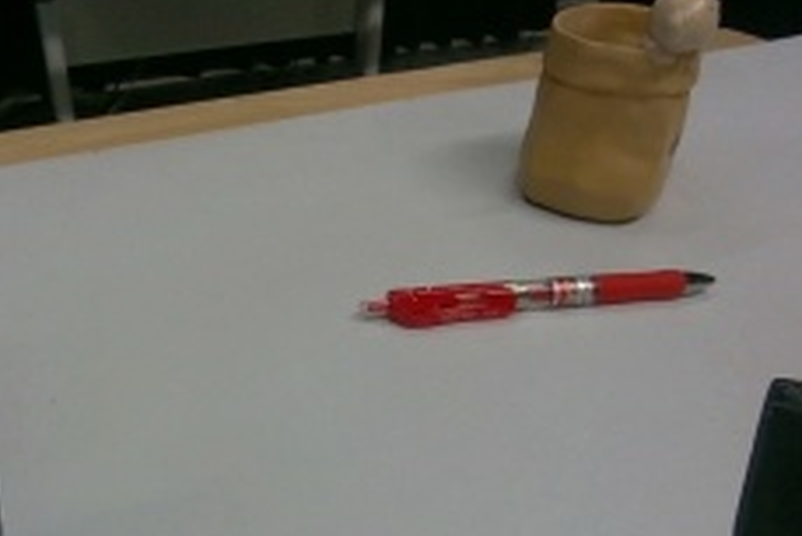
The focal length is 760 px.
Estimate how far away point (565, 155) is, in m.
0.352
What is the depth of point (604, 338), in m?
0.294
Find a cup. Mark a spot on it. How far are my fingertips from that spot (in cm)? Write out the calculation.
Where the fingertips would meet: at (359, 426), depth ~ 11.4 cm
Cup: at (607, 124), depth ~ 33.7 cm
Ahead = object depth - fingertip depth = 33.7 - 11.4 = 22.3 cm
Right of the fingertips ~ 13.0 cm
Down from the fingertips ~ -11.9 cm
Straight-line distance = sqrt(ahead**2 + right**2 + down**2) = sqrt(22.3**2 + 13.0**2 + (-11.9)**2) = 28.4 cm
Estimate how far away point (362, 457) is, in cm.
24.3
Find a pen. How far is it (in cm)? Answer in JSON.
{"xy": [481, 299], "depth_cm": 29.7}
